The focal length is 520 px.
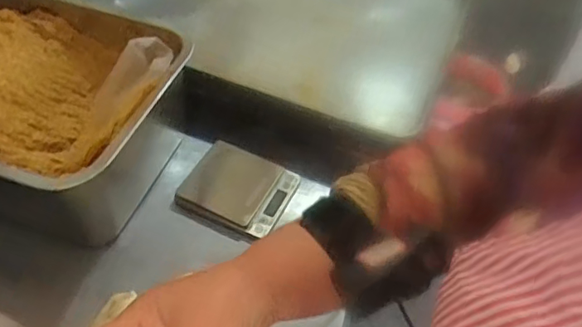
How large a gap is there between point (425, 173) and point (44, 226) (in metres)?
0.453

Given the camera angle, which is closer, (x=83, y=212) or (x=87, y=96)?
(x=83, y=212)

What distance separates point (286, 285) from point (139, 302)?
89 millimetres

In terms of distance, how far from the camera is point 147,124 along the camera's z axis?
0.673 m

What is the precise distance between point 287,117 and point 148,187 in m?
0.200

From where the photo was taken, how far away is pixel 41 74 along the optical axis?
24.55 inches

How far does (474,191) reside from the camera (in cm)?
33.7

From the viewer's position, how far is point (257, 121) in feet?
2.377

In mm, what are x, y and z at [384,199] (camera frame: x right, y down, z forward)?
(62, 24, 346)

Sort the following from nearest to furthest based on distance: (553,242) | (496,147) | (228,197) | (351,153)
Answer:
1. (553,242)
2. (496,147)
3. (228,197)
4. (351,153)

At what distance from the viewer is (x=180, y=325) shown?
0.986 ft

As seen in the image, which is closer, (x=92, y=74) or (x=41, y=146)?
(x=41, y=146)

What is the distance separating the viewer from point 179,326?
300 mm

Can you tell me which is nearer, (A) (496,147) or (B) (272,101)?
(A) (496,147)

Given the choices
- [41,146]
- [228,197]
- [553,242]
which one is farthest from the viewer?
[228,197]

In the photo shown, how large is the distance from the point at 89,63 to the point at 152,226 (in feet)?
0.754

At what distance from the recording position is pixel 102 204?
60.5 centimetres

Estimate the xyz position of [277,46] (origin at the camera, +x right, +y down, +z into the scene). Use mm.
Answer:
(-20, -168, 751)

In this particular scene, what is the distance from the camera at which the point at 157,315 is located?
1.003ft

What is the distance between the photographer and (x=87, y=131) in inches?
19.85

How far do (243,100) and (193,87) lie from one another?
0.073 metres

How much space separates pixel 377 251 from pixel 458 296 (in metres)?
0.053

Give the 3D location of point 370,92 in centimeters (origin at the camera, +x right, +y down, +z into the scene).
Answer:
(11.0, -9.8, 72.2)
